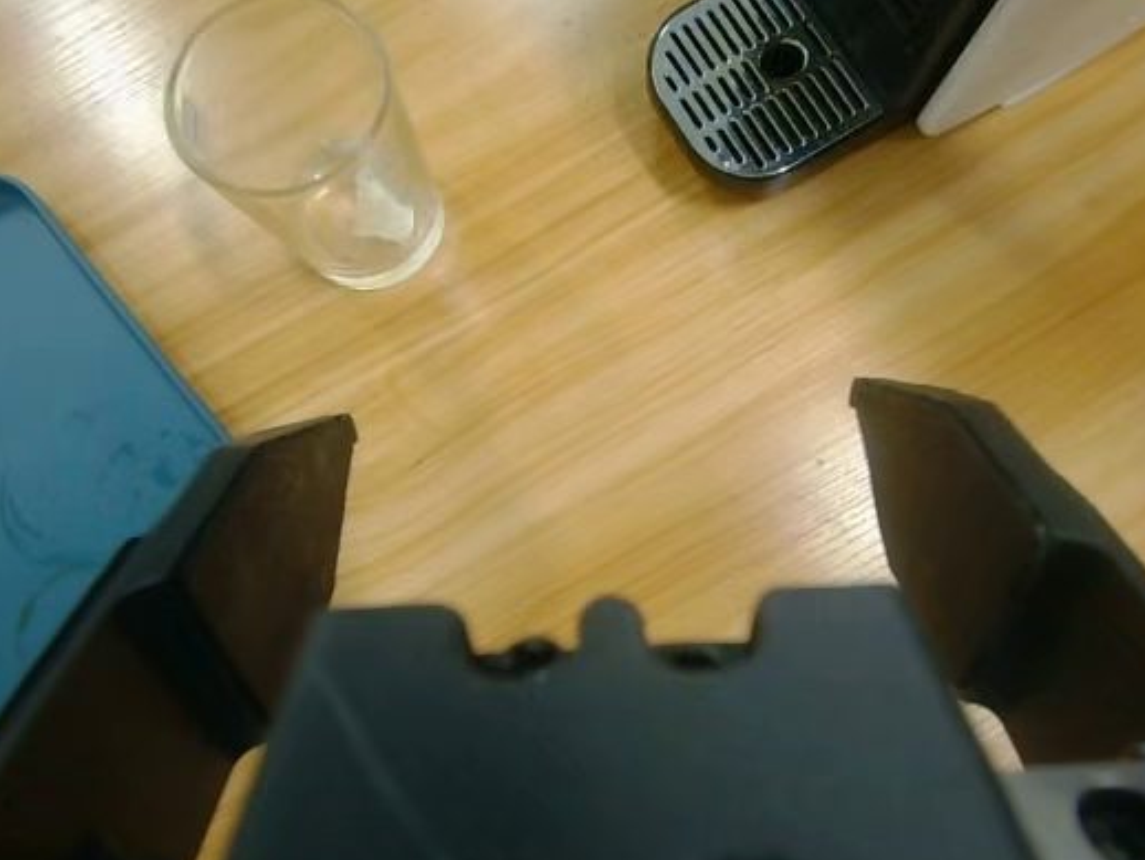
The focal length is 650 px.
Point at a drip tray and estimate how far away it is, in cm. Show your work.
Pixel: (759, 91)
Opposite edges: (693, 3), (810, 161)
Span in pixels = √((810 − 693)² + (161 − 3)²) = 197 px
Actual span ≈ 8.1 cm
Distance from the camera = focal length × actual span ÷ span in pixels = 650 × 8.1 ÷ 197 = 26.7 cm
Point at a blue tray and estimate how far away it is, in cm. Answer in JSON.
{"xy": [43, 432], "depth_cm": 27.3}
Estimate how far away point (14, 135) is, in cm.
29.0
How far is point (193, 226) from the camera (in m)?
0.283
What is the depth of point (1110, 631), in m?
0.069
